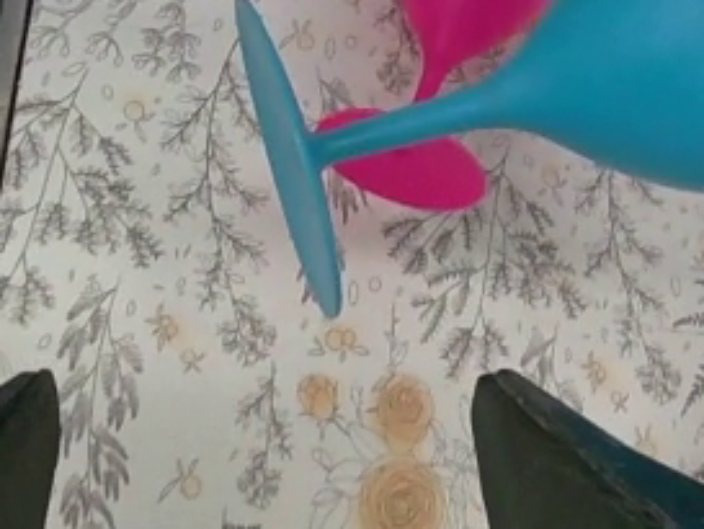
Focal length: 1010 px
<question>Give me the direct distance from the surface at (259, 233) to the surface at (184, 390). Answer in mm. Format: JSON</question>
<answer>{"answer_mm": 76}</answer>
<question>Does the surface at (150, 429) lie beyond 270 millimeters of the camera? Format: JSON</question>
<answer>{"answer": true}</answer>
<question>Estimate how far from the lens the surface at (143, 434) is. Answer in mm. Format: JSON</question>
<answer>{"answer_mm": 393}</answer>
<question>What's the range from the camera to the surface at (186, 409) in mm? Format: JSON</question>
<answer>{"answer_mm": 402}</answer>
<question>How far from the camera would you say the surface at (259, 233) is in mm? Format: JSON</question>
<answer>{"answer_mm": 432}</answer>
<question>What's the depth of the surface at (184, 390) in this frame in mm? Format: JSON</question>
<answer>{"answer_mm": 403}</answer>
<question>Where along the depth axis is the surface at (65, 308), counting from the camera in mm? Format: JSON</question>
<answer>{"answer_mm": 394}</answer>
